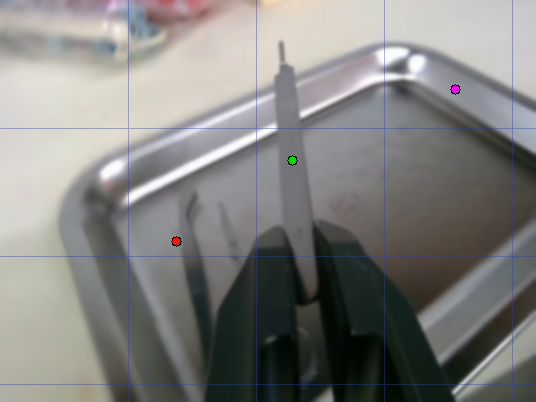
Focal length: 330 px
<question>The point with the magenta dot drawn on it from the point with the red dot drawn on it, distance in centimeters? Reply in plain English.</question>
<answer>The distance separating the point with the magenta dot drawn on it and the point with the red dot drawn on it is roughly 23.1 cm.</answer>
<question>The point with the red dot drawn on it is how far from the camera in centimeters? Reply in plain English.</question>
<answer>From the lens, the point with the red dot drawn on it is about 18.6 cm away.</answer>
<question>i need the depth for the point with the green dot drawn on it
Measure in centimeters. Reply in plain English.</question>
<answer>The point with the green dot drawn on it has a depth from the camera of 10.8 cm.</answer>
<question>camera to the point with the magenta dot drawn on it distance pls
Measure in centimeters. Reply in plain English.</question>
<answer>The distance from the camera to the point with the magenta dot drawn on it is 25.1 cm.</answer>
